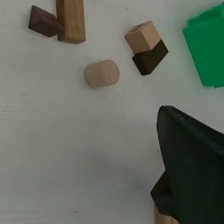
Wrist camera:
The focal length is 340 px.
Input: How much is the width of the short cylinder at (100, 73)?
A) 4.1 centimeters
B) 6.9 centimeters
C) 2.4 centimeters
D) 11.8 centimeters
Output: A) 4.1 centimeters
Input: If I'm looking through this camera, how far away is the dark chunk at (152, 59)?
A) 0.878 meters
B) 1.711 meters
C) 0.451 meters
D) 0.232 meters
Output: C) 0.451 meters
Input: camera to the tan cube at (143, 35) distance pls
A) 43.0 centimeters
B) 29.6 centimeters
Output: A) 43.0 centimeters
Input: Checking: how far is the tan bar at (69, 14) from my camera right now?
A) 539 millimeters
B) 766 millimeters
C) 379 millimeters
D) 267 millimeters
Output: C) 379 millimeters
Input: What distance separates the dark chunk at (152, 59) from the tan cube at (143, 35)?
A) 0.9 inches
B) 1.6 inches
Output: B) 1.6 inches
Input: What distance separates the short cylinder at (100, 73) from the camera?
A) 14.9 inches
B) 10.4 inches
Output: A) 14.9 inches
